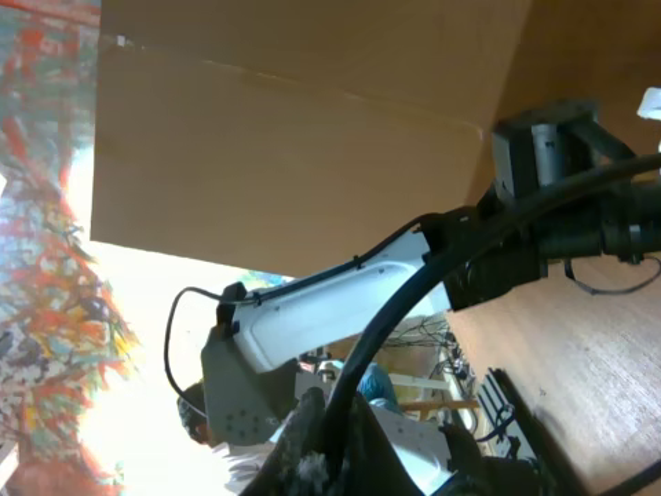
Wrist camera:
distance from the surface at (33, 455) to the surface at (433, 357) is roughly 8.3 ft
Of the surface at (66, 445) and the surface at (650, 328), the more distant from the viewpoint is the surface at (66, 445).
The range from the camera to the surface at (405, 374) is 8.3 ft.
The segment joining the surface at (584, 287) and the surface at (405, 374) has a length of 6.9 ft.
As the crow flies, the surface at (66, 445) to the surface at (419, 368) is 7.3 ft.
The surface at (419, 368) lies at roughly 8.3 ft from the camera.
